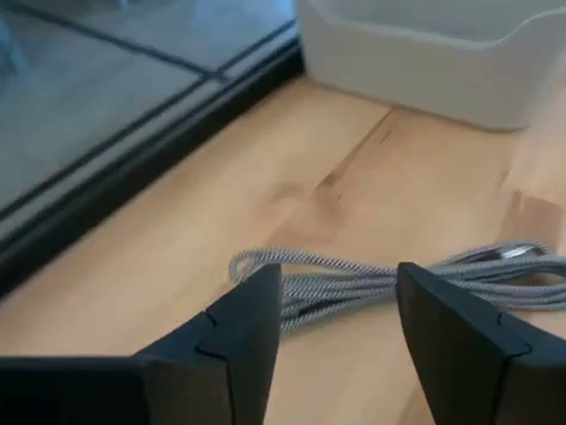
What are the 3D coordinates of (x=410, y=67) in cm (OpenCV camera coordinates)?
(8.6, -9.7, 25.2)

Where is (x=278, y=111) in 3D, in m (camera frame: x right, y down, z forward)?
(-0.003, -0.079, 0.300)

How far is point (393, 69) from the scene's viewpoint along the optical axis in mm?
261

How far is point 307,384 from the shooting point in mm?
163

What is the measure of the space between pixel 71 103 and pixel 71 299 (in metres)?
2.25

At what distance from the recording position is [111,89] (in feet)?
7.10

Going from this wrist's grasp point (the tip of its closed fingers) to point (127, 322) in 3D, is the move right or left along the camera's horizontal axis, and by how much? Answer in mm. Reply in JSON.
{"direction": "left", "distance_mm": 94}

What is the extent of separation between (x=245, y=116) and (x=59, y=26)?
3.29 metres

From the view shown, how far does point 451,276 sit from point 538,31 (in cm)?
14.0

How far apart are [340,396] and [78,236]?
0.18 m

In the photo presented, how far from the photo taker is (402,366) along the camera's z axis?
16.2cm

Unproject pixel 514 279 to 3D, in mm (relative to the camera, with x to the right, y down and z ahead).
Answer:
(113, 33, 179)

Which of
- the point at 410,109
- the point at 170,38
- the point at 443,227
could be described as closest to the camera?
the point at 443,227

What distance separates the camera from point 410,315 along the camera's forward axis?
3.66 inches

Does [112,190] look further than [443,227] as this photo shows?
Yes

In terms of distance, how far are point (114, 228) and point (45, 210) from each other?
0.139 ft

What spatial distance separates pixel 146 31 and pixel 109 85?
62.1 cm

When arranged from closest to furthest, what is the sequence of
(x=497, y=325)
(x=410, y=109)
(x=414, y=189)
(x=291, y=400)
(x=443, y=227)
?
(x=497, y=325) → (x=291, y=400) → (x=443, y=227) → (x=414, y=189) → (x=410, y=109)

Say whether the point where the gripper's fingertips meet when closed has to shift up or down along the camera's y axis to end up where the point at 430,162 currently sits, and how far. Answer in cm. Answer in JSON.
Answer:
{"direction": "up", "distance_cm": 5.3}

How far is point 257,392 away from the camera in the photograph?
77 millimetres

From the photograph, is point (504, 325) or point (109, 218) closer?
point (504, 325)

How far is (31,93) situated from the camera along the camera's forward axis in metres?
2.24

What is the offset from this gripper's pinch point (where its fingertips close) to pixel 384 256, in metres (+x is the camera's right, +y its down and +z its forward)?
(0.037, 0.003, 0.091)

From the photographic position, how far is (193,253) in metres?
0.22

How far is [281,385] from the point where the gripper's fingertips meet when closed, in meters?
0.08

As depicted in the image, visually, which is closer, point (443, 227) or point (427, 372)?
point (427, 372)

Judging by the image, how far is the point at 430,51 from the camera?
236mm
